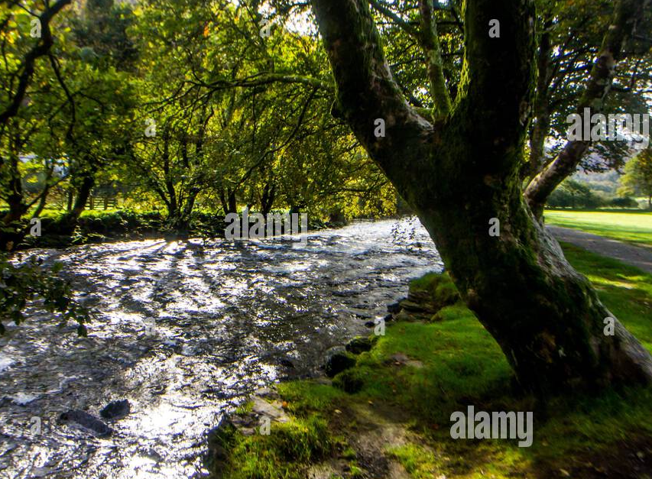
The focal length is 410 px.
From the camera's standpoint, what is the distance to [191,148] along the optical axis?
2111 cm

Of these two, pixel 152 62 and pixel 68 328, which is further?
pixel 152 62

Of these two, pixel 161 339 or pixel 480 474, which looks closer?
pixel 480 474

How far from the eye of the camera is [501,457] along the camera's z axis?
183 inches

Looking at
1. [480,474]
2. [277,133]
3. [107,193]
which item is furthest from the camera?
[107,193]

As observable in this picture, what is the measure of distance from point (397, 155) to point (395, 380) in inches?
150

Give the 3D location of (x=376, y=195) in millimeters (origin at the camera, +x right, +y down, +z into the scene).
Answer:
(1642, -1508, 14845)

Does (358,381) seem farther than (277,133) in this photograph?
No

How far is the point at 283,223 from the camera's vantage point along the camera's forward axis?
39.1 meters

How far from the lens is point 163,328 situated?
10.4 metres

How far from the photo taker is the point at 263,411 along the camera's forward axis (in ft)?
19.1

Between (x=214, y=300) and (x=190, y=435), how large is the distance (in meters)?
7.88

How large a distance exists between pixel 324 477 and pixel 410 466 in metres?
1.03

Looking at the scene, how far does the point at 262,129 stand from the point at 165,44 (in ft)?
10.2

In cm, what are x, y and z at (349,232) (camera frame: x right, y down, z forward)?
(188, -51, 3835)

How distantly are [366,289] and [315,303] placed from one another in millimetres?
2905

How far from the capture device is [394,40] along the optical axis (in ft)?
39.0

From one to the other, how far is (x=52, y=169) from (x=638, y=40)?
13.3 metres

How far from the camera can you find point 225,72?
11068 millimetres

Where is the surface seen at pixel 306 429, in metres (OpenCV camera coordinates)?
(-0.28, 2.57, 5.33)

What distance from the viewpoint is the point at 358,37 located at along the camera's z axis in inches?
199

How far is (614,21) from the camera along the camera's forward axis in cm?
724

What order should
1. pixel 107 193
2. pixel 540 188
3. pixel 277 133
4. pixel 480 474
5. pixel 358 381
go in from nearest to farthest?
pixel 480 474 → pixel 358 381 → pixel 540 188 → pixel 277 133 → pixel 107 193
